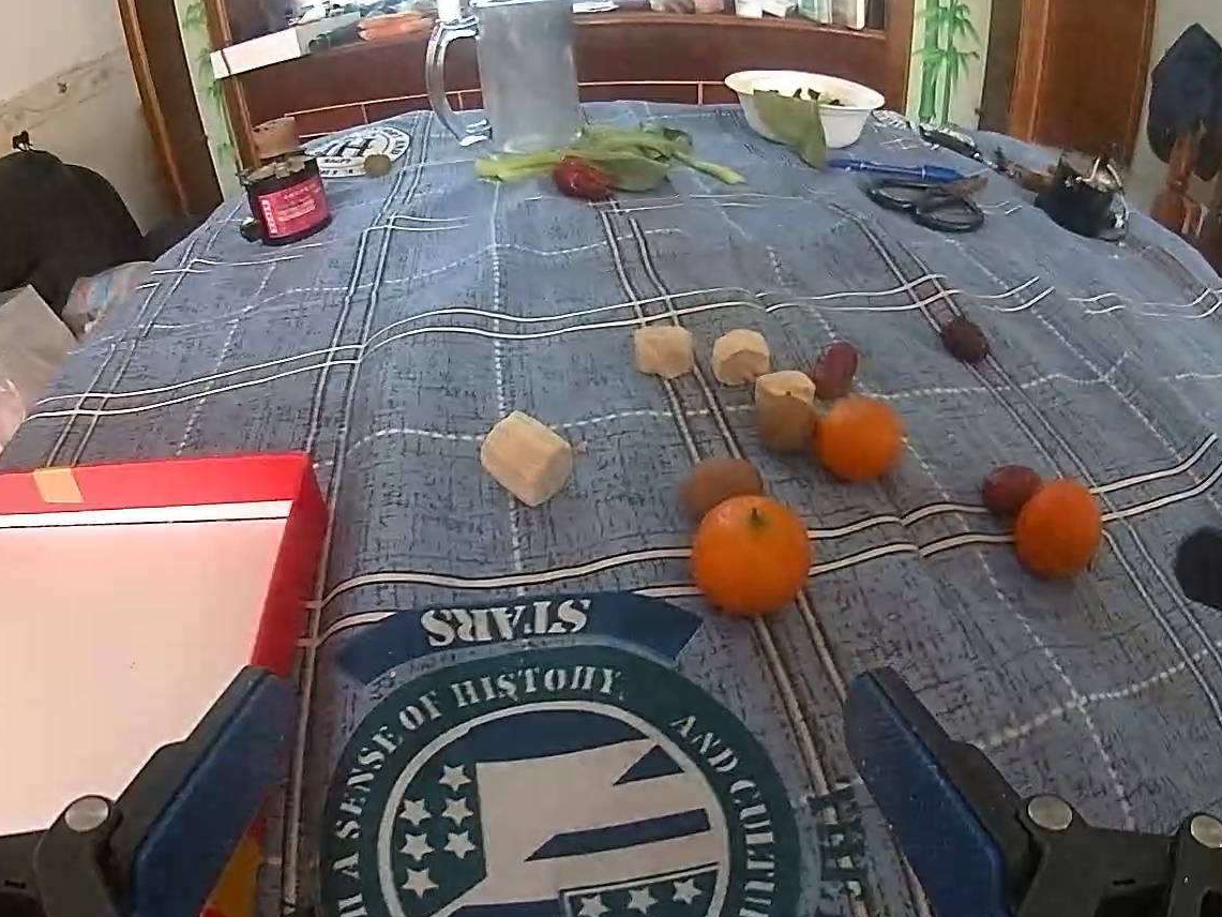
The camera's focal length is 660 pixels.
**Question:** After a pan to centre the white bowl located at (841,120) that goes twice as far as needed, on which side of centre does the white bowl located at (841,120) end up, right or left?
**Answer:** left

**Question:** Pick the item nearer the photo's right edge: the round printed emblem or the small orange fruit located at (751,541)?
**Answer:** the small orange fruit

**Question:** To drag the small orange fruit located at (751,541) away from the round printed emblem, should I pull it leftward in the picture?
**Answer:** no

